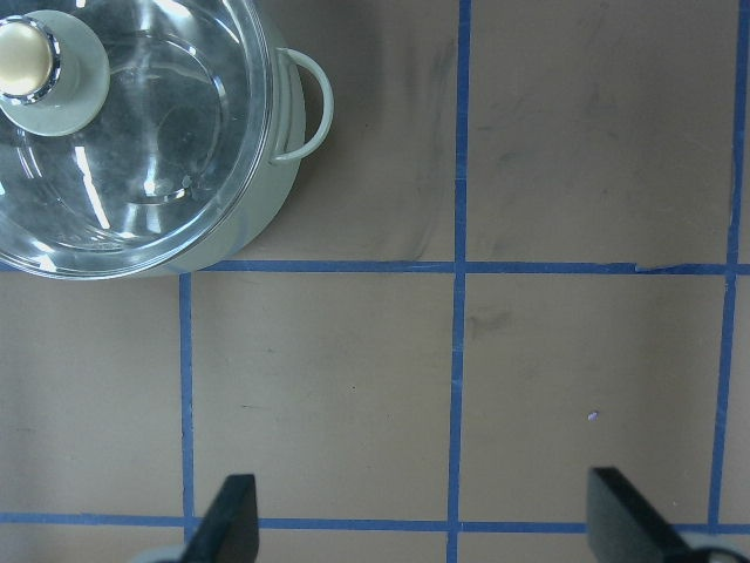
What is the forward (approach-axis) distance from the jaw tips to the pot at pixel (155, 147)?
Approx. 202mm.

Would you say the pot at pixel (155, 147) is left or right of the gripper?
Left for the pot at pixel (155, 147).

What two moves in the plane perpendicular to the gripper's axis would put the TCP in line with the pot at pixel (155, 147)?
Move the gripper 156mm to the left and 127mm up.

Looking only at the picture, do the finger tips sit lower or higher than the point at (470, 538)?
The finger tips are higher in the picture.

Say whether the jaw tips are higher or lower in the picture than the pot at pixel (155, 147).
In the picture, the jaw tips appear lower than the pot at pixel (155, 147).

